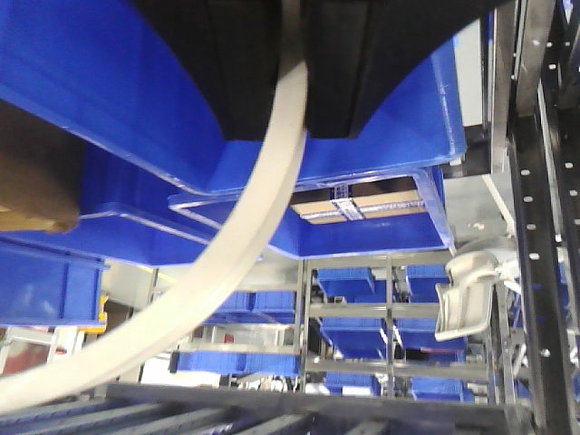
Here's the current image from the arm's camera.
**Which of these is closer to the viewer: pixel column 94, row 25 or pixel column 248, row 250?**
pixel column 248, row 250

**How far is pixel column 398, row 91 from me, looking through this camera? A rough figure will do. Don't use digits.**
five hundred two millimetres

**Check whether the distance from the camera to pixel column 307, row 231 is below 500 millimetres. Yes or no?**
no

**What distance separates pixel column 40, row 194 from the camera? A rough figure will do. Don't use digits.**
six hundred eight millimetres

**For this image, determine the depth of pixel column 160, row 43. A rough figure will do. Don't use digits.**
five hundred nine millimetres

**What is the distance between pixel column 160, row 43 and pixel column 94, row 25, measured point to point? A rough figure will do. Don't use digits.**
ninety-nine millimetres

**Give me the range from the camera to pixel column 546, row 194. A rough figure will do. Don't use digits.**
six hundred seventy-nine millimetres

